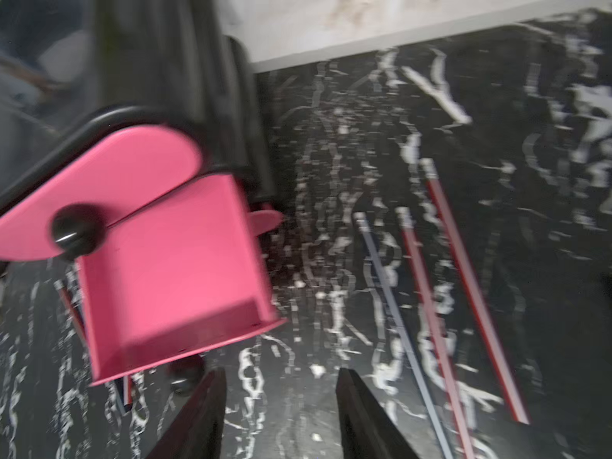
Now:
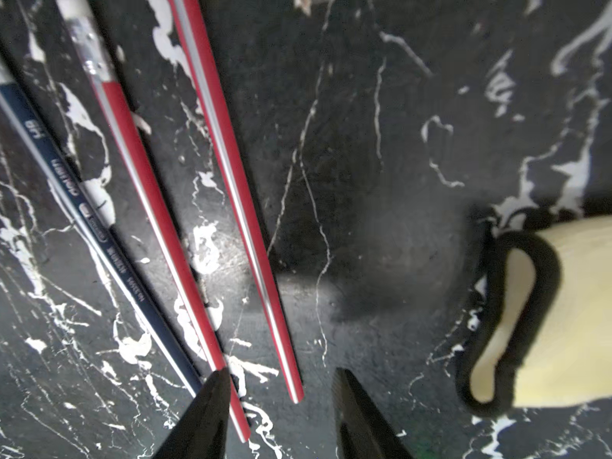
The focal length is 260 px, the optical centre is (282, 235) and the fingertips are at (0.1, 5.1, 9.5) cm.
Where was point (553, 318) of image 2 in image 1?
out of view
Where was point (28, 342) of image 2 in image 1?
[312, 368]
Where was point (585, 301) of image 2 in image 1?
out of view
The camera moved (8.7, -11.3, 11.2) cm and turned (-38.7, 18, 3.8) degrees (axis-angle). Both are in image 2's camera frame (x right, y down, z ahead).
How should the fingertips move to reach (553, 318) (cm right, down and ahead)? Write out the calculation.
Match in image 1: out of view, so can't triangulate
Estimated depth ≈ 7.8 cm
Right of the camera ≈ 8.2 cm
Down from the camera ≈ 2.3 cm
Offset = (right, down, depth) − fingertips = (8.2, 2.3, 7.8) − (0.1, 5.1, 9.5) = (8.1, -2.8, -1.7) cm
Between the fingers? no
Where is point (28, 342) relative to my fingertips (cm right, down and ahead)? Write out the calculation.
Match in image 1: (312, 368)
Lens distortion: small
Without the rotation = (312, 368) rotated by (38.7, -18, -3.8) degrees = (230, 181)
Shift in x = 230 − 28 = 202 px
Pixels from centre = 230 − 282 = -52 px
Depth = (focal length × move right − pixels from centre × move ahead) / shift = (260 × 8.7 − (-52) × 11.2) / 202 = (2262 − (-582.4)) / 202 = 2844.4 / 202 = 14.1 cm
Right of the camera ≈ -13.8 cm
Down from the camera ≈ 5.4 cm
Offset = (right, down, depth) − fingertips = (-13.8, 5.4, 14.1) − (0.1, 5.1, 9.5) = (-13.9, 0.3, 4.6) cm
Between the fingers? no
